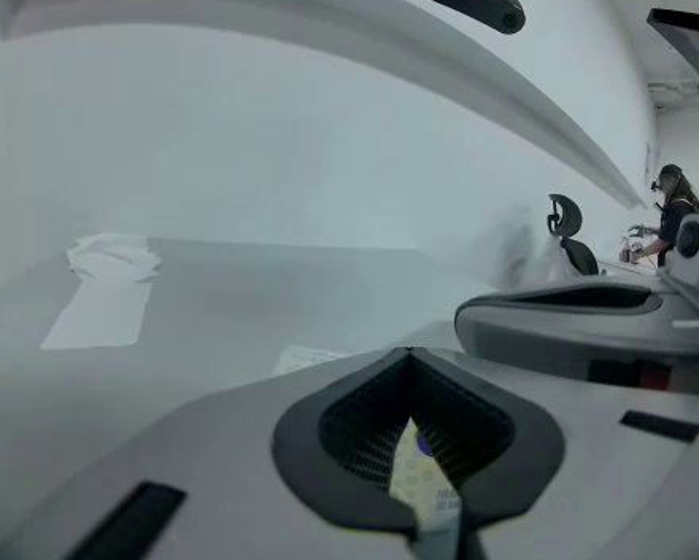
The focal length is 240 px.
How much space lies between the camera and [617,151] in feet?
2.984

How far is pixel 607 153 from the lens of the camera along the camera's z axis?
86.7 cm

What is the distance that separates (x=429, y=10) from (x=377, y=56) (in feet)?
0.718

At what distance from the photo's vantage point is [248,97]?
0.538m

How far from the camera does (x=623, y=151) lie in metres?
0.953

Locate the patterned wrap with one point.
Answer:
(420, 471)

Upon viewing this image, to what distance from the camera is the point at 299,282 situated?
0.499m

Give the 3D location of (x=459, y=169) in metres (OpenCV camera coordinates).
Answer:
(0.418, -0.425, 0.790)

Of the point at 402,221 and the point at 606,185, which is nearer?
the point at 402,221

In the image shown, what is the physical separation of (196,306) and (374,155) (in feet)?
2.062

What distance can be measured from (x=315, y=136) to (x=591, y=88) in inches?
64.07

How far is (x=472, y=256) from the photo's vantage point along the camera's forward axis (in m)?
0.969

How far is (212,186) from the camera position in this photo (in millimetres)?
612

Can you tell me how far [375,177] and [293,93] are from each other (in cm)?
35.8

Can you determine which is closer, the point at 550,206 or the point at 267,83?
the point at 267,83

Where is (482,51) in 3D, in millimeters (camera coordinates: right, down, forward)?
(404, -754, 488)

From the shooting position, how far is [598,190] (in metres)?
1.183

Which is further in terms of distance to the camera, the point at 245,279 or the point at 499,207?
the point at 499,207
